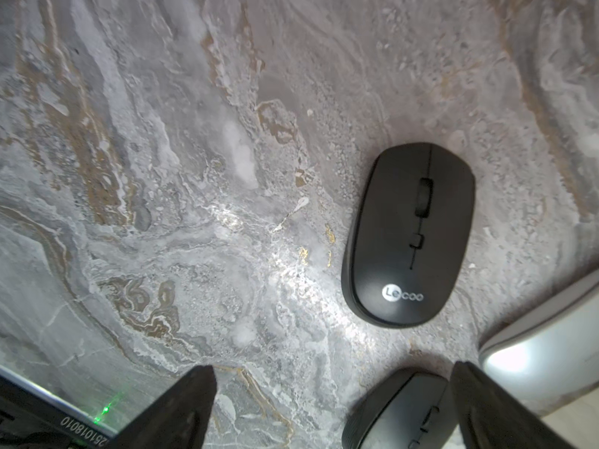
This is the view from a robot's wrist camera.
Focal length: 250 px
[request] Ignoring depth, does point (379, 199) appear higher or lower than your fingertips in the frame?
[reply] Higher
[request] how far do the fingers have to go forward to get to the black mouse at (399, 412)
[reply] 0.035 m
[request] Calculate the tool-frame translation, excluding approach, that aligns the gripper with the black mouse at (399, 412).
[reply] 0.045 m right / 0.088 m down
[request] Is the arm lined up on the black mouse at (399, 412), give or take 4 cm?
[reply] No
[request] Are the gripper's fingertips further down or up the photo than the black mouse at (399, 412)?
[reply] Up
